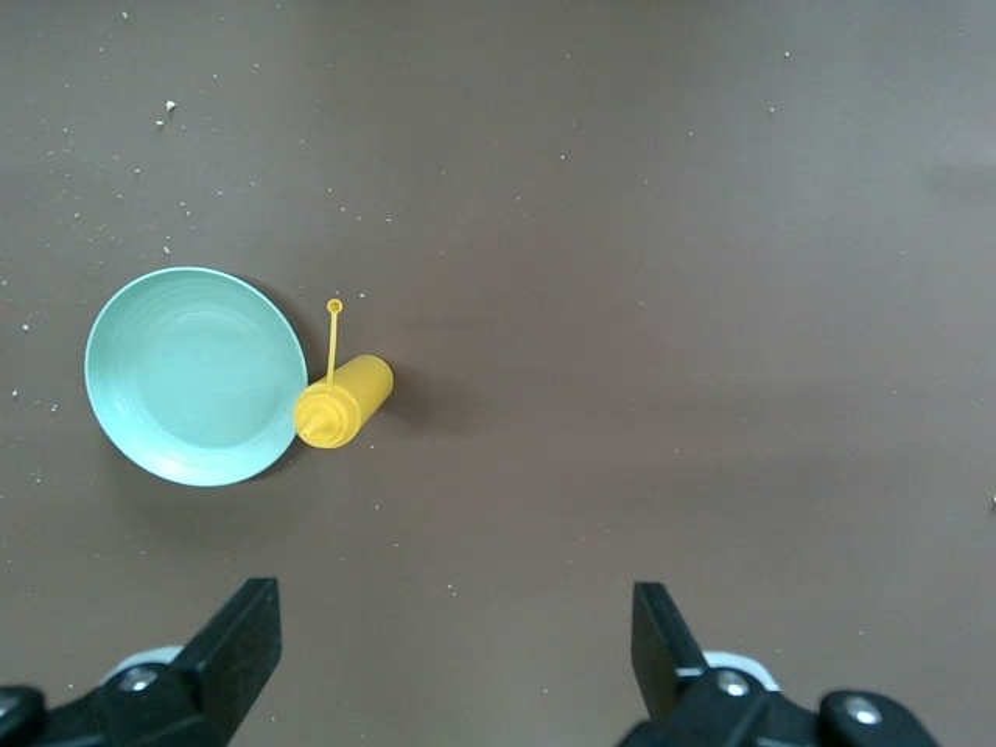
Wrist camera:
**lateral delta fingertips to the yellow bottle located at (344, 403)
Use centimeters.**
left by 9.5 centimeters

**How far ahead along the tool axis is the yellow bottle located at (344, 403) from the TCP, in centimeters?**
about 25.4 centimeters

